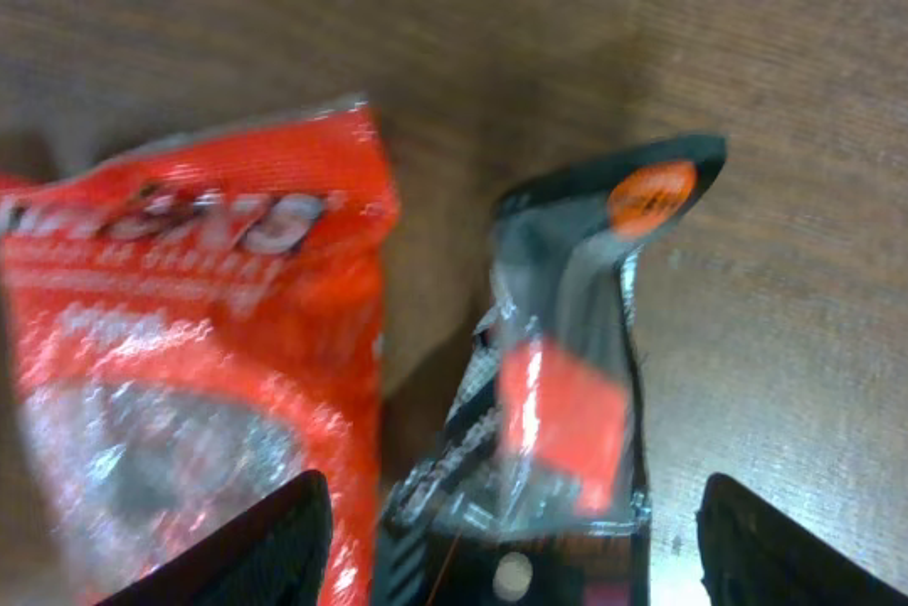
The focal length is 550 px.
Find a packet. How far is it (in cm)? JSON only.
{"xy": [189, 266], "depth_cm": 12.0}
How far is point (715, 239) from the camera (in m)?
0.144
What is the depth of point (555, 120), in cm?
14.2
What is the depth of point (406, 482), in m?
0.145
